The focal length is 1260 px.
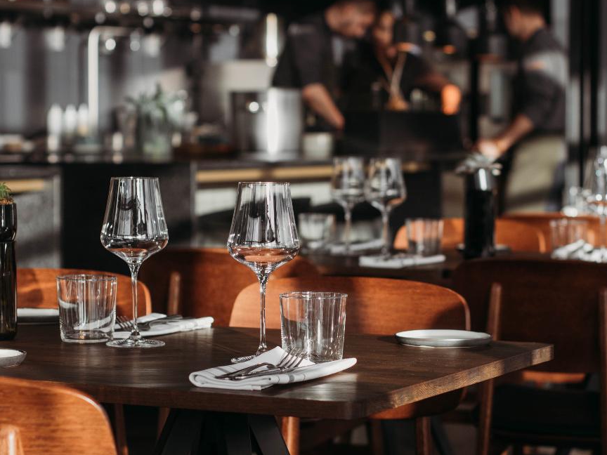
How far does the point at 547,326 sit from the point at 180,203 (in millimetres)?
2087

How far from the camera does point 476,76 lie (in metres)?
10.1

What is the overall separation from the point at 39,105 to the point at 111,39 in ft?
2.27

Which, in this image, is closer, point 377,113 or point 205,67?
point 377,113

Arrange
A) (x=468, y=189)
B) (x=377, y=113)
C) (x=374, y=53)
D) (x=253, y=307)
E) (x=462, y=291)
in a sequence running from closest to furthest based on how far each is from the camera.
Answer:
(x=253, y=307) → (x=462, y=291) → (x=468, y=189) → (x=377, y=113) → (x=374, y=53)

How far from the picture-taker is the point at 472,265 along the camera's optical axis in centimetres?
287

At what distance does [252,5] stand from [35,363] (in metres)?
7.73

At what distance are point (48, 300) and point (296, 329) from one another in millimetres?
937

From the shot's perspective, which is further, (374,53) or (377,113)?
(374,53)

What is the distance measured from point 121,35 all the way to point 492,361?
6907mm

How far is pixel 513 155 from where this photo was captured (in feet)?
27.0

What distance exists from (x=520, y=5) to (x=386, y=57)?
950 mm

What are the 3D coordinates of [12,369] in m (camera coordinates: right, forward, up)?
(-0.40, 1.76, -0.20)

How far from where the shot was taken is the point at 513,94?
28.1 feet

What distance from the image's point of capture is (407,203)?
6169mm

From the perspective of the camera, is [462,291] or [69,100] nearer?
[462,291]

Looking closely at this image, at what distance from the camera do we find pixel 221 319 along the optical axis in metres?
2.89

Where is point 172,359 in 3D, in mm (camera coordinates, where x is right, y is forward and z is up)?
(-190, 1833, -192)

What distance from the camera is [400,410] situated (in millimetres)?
2488

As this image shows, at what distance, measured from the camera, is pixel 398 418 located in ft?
8.24

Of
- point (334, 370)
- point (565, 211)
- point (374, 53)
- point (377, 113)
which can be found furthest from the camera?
point (374, 53)

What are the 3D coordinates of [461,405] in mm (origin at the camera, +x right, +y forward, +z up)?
(463, 3668, -521)

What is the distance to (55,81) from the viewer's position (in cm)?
806
